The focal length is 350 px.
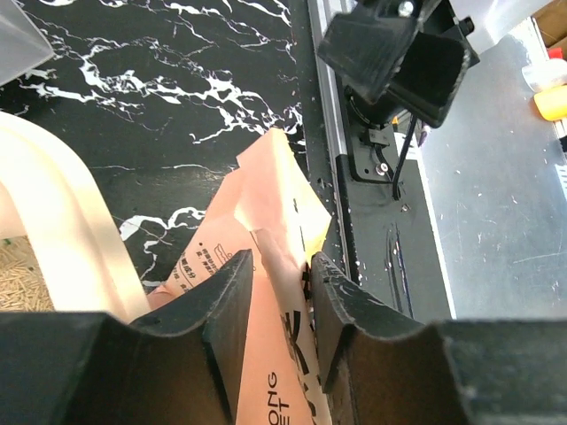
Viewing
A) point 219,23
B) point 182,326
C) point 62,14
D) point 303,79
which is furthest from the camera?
point 303,79

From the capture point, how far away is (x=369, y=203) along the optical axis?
390mm

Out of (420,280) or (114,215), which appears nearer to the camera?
(114,215)

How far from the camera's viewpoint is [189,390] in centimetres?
6.1

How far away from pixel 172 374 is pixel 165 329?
0.014 metres

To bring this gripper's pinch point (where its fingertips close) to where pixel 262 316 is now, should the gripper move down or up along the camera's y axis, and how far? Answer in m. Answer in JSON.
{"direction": "down", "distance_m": 0.028}

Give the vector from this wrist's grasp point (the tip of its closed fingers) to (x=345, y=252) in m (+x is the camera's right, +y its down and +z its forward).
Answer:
(0.068, 0.021, 0.225)

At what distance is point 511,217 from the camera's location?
498 millimetres

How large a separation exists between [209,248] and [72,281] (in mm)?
67

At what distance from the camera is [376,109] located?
0.393 metres

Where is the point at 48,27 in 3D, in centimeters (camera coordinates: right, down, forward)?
(-20.3, -16.2, 29.3)

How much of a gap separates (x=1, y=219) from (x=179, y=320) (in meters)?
0.151

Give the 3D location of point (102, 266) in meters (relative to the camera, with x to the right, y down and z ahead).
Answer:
(-0.093, 0.026, 0.176)

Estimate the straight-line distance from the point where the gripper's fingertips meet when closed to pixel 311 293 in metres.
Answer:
0.020

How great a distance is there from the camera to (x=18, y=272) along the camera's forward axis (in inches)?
9.10

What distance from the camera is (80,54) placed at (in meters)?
0.298

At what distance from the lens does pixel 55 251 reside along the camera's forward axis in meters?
0.153

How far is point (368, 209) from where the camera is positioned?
1.268ft

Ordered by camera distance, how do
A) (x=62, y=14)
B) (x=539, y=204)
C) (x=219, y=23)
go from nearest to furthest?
(x=62, y=14) < (x=219, y=23) < (x=539, y=204)

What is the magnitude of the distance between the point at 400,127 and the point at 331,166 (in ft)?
0.420

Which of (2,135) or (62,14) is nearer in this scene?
(2,135)

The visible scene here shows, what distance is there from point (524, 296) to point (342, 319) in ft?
1.631

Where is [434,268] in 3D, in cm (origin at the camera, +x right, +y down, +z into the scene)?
(17.5, 6.2, 40.1)

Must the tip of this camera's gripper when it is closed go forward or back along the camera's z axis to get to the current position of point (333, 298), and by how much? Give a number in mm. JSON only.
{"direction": "back", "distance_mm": 55}

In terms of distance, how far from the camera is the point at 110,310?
0.153 meters

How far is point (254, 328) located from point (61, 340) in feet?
0.457

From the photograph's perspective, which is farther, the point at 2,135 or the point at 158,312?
the point at 2,135
